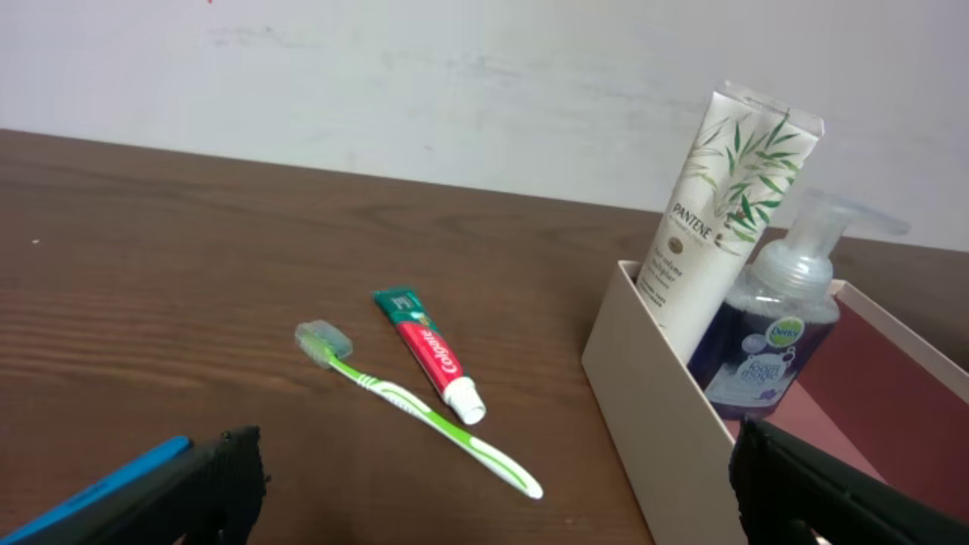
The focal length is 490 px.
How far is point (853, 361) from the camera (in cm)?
35.2
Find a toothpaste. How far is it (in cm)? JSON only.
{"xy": [398, 302], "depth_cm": 37.7}
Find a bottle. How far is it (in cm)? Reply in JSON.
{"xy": [775, 318], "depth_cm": 29.9}
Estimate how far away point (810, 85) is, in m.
0.578
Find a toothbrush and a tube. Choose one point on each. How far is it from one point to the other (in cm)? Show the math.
Toothbrush: pixel (324, 342), depth ≈ 32.6 cm
Tube: pixel (759, 137), depth ≈ 23.8 cm
Offset across the image ≈ 26.5 cm
Depth offset = 32.6 − 23.8 = 8.8 cm
Distance = √(offset across the image² + depth offset²) = √(26.5² + 8.8²) = 27.9 cm
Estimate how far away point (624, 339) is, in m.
0.305
